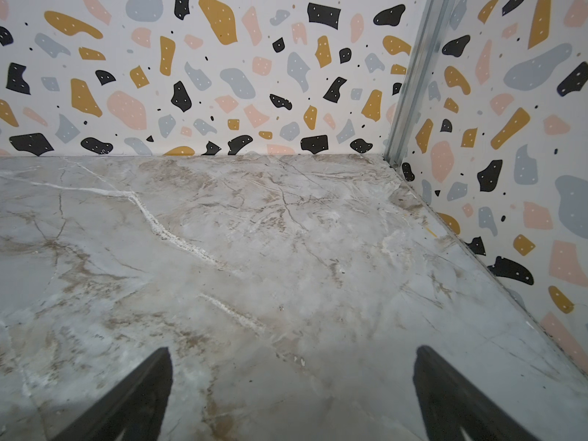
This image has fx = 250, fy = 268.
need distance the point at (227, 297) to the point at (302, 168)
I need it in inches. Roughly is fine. 10
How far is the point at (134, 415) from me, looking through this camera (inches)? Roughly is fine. 3
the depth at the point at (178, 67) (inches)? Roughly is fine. 15
